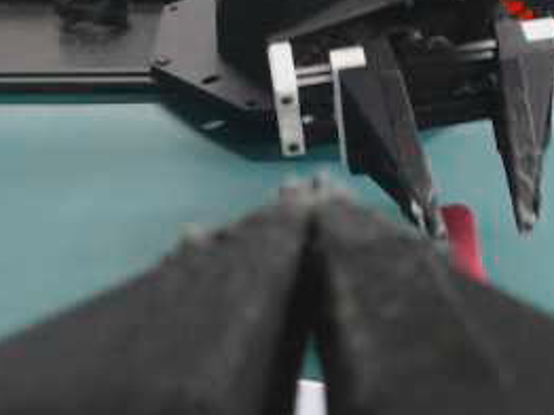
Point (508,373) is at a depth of 72 millimeters.
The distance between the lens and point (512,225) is 684 millimeters.
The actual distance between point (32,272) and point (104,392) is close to 598 millimeters.
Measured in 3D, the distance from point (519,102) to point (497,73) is 18 millimeters.
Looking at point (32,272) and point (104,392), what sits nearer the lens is point (104,392).
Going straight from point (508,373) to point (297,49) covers 473 millimeters.
